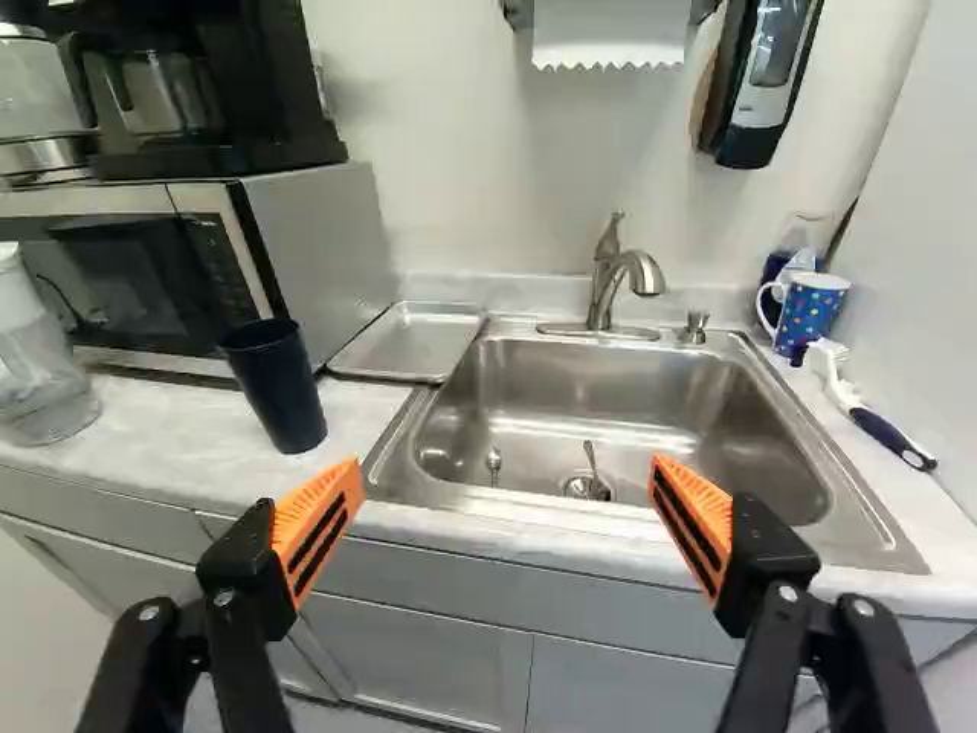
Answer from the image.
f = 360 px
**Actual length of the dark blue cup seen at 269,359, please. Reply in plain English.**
The span of the dark blue cup seen at 269,359 along its longest direction is 0.180m.

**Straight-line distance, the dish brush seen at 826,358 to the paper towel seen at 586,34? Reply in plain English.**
The vector from the dish brush seen at 826,358 to the paper towel seen at 586,34 has a length of 0.626m.

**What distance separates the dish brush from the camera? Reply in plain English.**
The dish brush is at a depth of 0.613m.

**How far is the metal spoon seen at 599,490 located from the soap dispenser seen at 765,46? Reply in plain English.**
The Euclidean distance from the metal spoon seen at 599,490 to the soap dispenser seen at 765,46 measures 0.753m.

